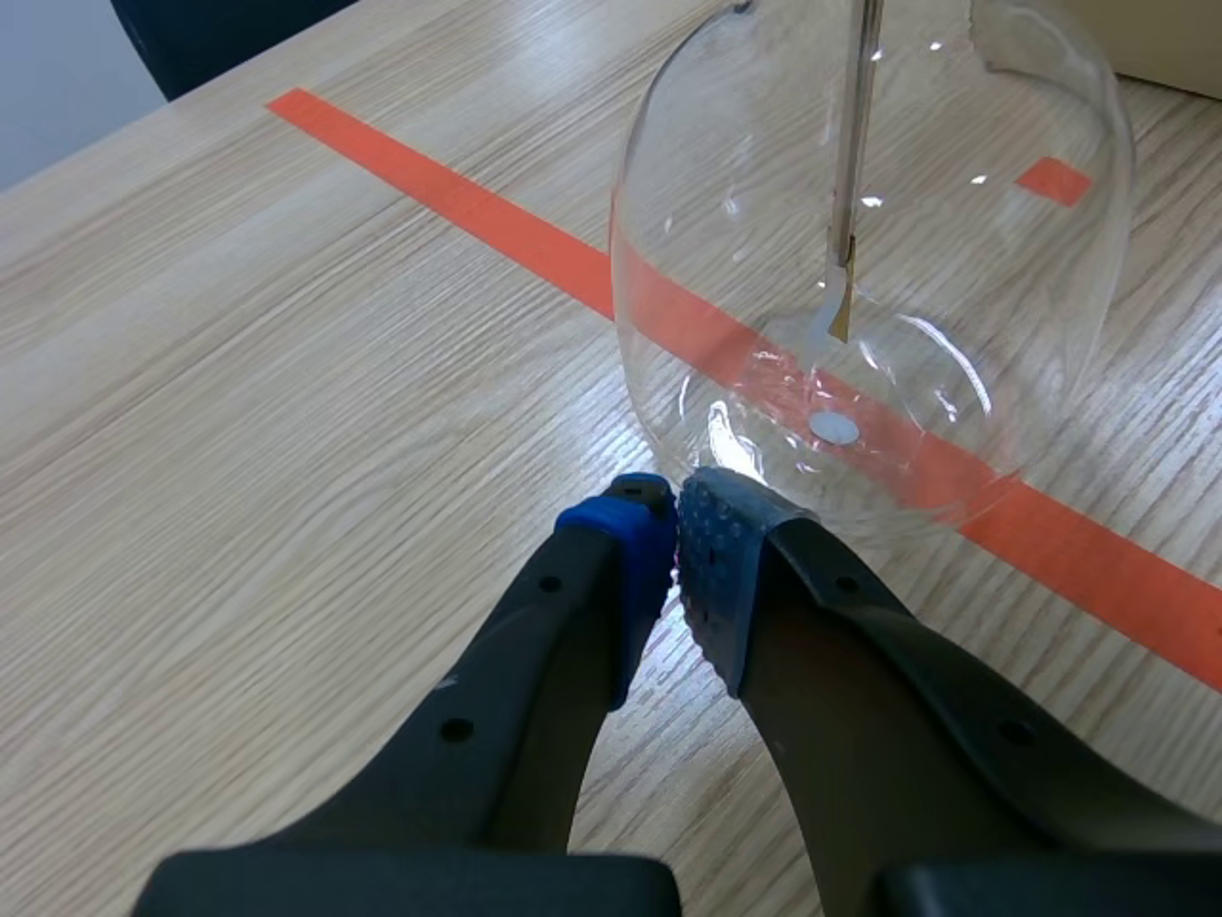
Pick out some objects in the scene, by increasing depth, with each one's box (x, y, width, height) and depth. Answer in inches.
red tape strip: [267, 90, 955, 600], 5.7 in
clear plastic cup: [611, 0, 521, 543], 8.5 in

